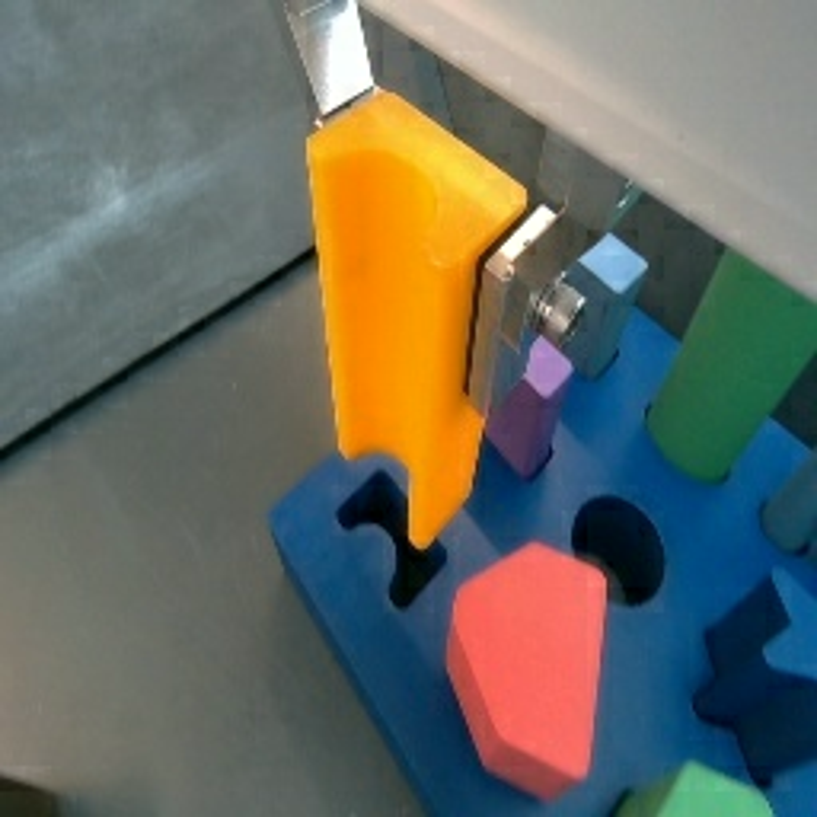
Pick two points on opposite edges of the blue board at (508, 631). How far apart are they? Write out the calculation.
Actual size ≈ 19.9 cm
Edge pixels: (366, 699), (758, 513)
Size in pixels = √((758 - 366)² + (699 - 513)²) = 434 px
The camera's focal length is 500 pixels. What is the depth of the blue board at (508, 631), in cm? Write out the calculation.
Depth = focal length × actual size / size in pixels = 500 × 19.9 / 434 = 22.9 cm
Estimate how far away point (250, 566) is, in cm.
28.5
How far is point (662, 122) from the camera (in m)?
0.07
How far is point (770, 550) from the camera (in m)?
0.23
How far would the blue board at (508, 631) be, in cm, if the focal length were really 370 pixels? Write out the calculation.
Depth = focal length × actual size / size in pixels = 370 × 19.9 / 434 = 17.0 cm
